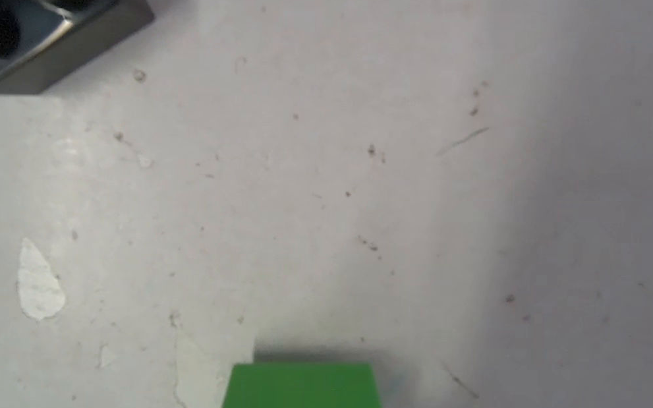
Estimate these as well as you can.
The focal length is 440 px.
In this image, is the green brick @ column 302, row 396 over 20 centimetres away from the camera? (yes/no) no
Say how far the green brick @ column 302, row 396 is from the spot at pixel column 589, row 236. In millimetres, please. They're about 74 millimetres apart.
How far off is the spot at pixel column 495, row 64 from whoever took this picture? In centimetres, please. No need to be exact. 10 centimetres, roughly.
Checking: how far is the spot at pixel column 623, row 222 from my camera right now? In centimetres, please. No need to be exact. The camera is 11 centimetres from the spot at pixel column 623, row 222.
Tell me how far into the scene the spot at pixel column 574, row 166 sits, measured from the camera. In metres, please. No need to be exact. Estimated at 0.10 metres.
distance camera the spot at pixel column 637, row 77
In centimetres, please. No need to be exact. The depth is 10 centimetres.
